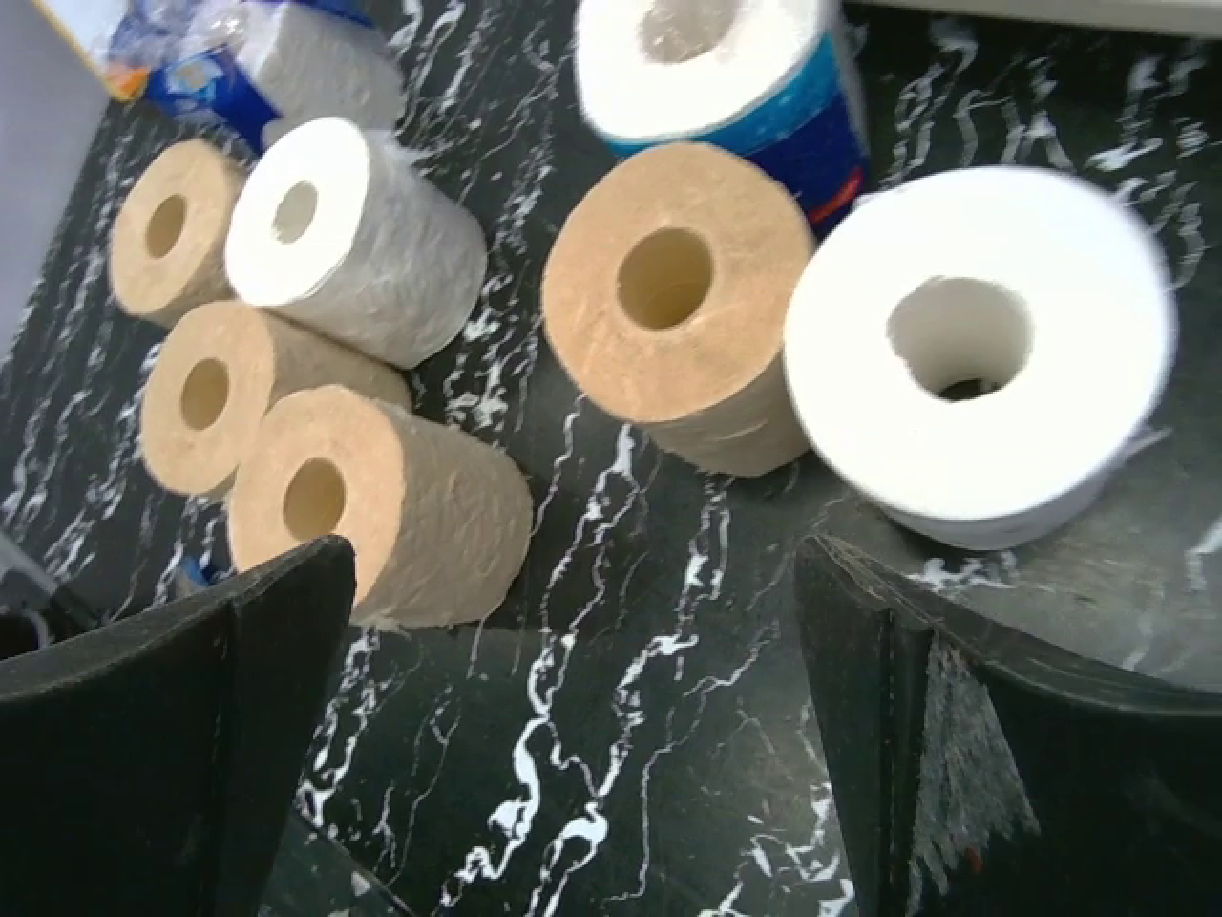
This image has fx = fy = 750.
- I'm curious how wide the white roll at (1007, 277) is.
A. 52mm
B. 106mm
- B. 106mm
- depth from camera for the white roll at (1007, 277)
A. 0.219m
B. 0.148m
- A. 0.219m
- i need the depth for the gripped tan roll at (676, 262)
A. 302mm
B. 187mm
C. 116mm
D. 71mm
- A. 302mm
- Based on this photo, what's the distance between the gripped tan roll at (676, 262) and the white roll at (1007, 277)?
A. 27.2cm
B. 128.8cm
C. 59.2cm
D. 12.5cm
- D. 12.5cm
